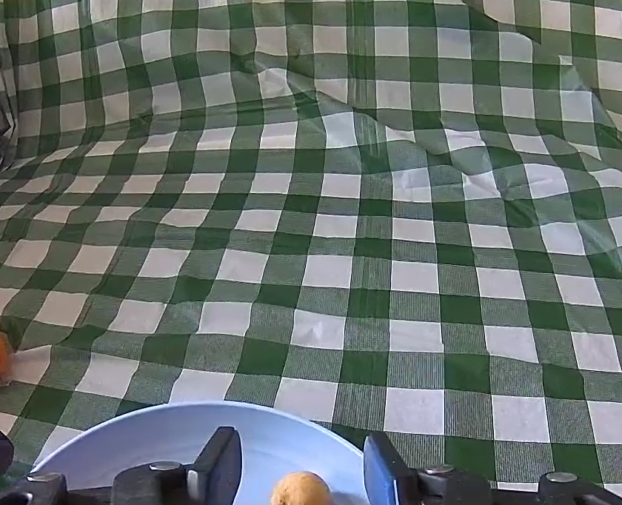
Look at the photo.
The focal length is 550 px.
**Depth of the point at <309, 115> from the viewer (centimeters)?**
50.6 cm.

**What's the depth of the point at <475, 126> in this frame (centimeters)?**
49.5 cm.

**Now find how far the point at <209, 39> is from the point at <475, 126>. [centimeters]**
27.4 cm.

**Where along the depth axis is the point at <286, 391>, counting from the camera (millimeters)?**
306 mm.

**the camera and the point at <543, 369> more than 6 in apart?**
Yes.

